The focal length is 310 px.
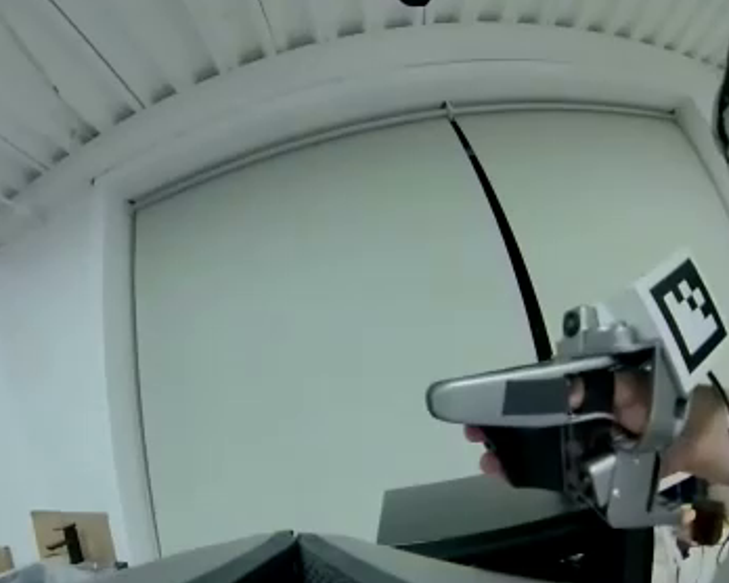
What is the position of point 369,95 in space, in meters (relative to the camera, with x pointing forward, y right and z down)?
(1.539, 0.055, -0.961)

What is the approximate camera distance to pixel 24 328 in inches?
44.55

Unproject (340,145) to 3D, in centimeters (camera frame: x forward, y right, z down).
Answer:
(162.5, -10.1, -74.1)

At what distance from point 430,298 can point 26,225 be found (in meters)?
2.411

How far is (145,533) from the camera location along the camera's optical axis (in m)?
0.868

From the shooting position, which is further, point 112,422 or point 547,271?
point 547,271

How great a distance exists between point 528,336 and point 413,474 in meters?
0.728

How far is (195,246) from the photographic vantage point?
56.99 inches

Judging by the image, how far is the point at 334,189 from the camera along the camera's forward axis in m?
1.523

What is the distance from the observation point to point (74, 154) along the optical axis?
1.398 meters

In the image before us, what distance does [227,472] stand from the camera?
1057mm

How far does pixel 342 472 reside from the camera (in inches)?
42.28

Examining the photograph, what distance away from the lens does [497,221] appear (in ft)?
4.806

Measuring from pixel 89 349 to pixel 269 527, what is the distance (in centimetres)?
113.4

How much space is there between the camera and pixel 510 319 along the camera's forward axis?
1.307 meters

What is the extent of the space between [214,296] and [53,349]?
887 mm

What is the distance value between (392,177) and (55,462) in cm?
209.7

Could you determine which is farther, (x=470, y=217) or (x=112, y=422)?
(x=470, y=217)

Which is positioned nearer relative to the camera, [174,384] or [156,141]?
[174,384]

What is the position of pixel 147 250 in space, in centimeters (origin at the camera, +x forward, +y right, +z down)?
(145.9, -111.1, -27.1)

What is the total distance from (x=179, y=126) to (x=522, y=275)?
5.727 ft
